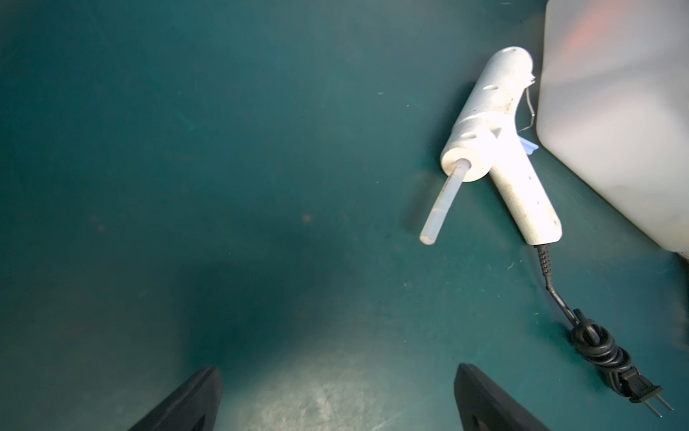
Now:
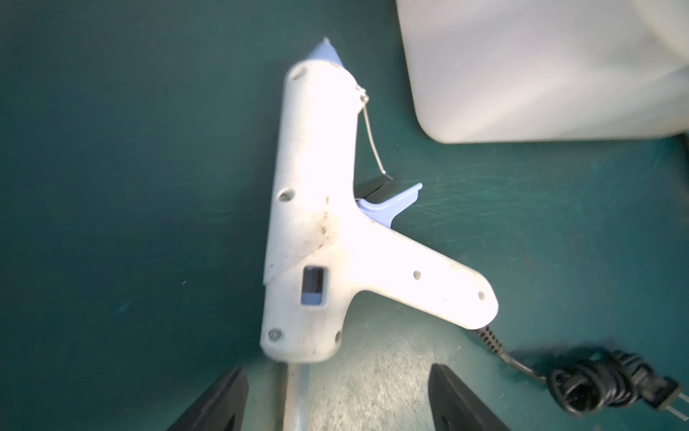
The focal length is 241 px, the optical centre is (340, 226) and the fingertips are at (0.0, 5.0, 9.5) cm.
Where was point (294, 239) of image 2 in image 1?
[493, 103]
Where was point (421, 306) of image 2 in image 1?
[520, 201]
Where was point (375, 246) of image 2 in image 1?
[516, 149]
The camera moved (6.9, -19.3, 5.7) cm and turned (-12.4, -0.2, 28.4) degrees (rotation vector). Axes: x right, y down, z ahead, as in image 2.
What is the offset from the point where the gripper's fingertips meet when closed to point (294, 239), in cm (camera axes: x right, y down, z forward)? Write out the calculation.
In image 1: (493, 103)
Lens distortion: small
Without the rotation = (493, 103) rotated by (12.4, 0.2, -28.4) degrees = (417, -46)
Disparity in y = -46 − 239 = -285 px
Pixels from centre = -46 − 226 = -272 px
Depth = (focal length × move down − pixels from centre × move ahead) / disparity = (241 × (-19.3) − (-272) × 5.7) / (-285) = (-4651.3 − (-1550.4)) / (-285) = -3100.9 / (-285) = 10.9 cm
Right of the camera = (x − centre x) × depth / focal length = (294 − 340) × 10.9 / 241 = -2.1 cm
Down from the camera = (y − centre y) × depth / focal length = (239 − 226) × 10.9 / 241 = 0.6 cm
From the fingertips = (right, down, depth) − fingertips = (-2.1, 0.6, 10.9) − (0.0, 5.0, 9.5) = (-2.1, -4.4, 1.4) cm
Between the fingers? no
